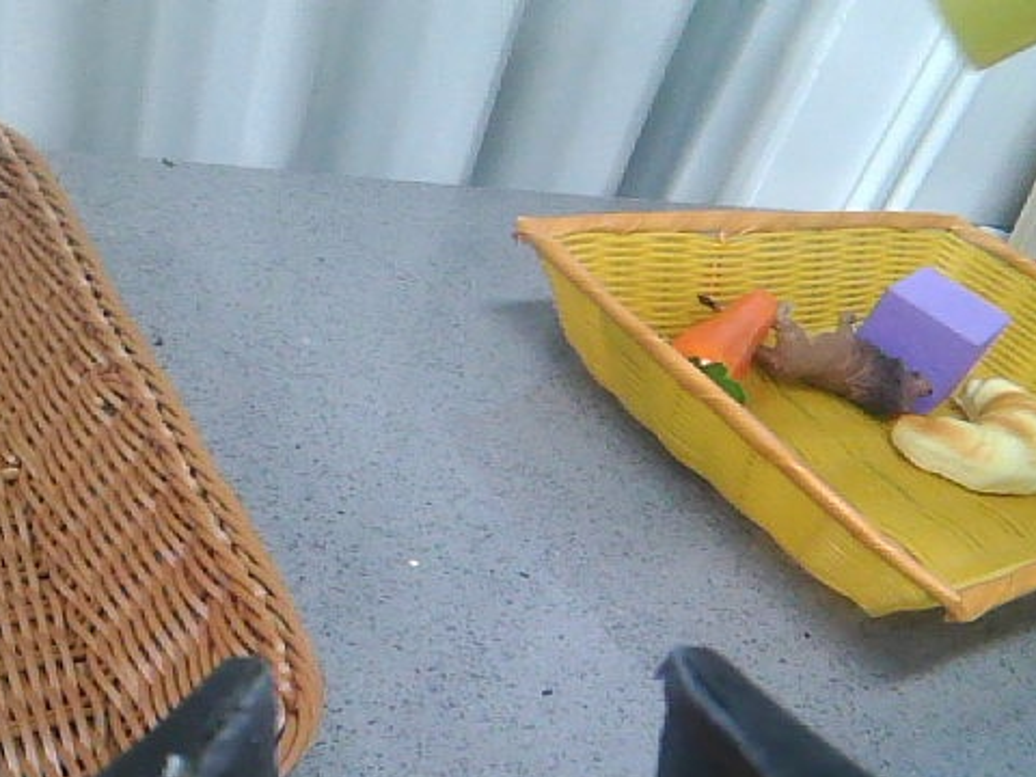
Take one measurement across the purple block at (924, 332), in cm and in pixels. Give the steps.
Physical span ≈ 6.5 cm
Opposite edges: (881, 298), (968, 368)
Span in pixels = sqrt((968 - 881)^2 + (368 - 298)^2) = 112 px
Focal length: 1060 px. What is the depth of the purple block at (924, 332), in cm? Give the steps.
Distance from the camera = focal length * physical span / span in pixels = 1060 * 6.5 / 112 = 61.5 cm
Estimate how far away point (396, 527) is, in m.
0.416
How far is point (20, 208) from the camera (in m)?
0.400
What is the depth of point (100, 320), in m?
0.345
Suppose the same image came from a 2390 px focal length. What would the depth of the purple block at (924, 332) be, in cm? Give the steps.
Distance from the camera = focal length * physical span / span in pixels = 2390 * 6.5 / 112 = 138.7 cm
